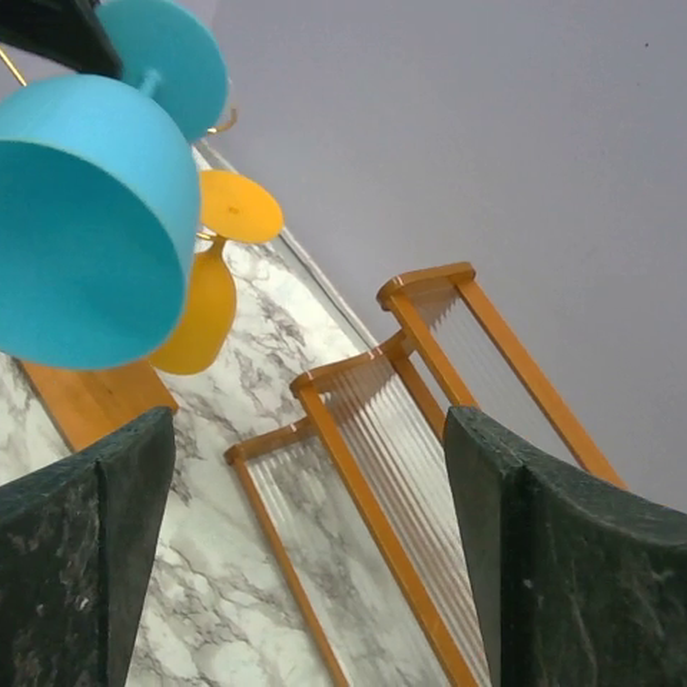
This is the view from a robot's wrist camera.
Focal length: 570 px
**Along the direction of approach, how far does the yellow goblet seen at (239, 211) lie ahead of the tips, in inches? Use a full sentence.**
In the gripper's forward direction, the gap from the tips to the yellow goblet seen at (239, 211) measures 10.3 in.

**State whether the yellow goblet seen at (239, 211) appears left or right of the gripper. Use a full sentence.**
Relative to the gripper, the yellow goblet seen at (239, 211) is on the left.

